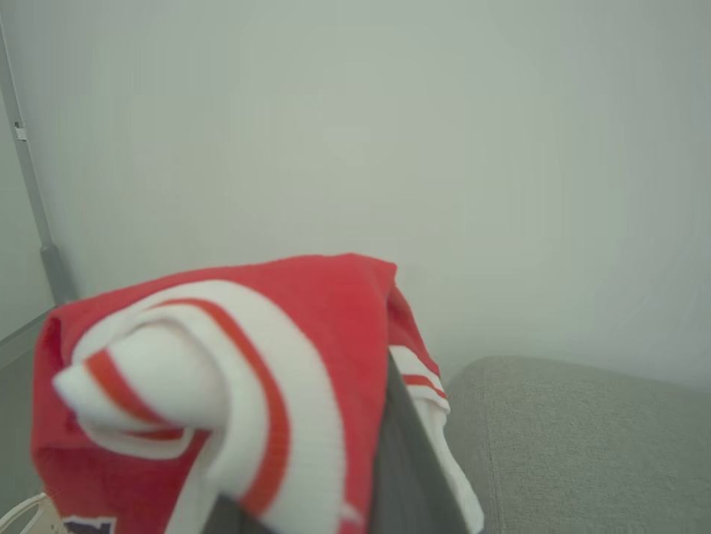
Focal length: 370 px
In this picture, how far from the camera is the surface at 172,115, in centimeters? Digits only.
56.8
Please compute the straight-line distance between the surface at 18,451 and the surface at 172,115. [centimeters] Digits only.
60.5
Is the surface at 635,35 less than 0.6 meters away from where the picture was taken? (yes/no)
Yes
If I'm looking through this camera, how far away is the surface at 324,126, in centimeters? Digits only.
53.5
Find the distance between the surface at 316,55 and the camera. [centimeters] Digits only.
49.4
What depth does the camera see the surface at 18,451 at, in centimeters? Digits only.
53.2
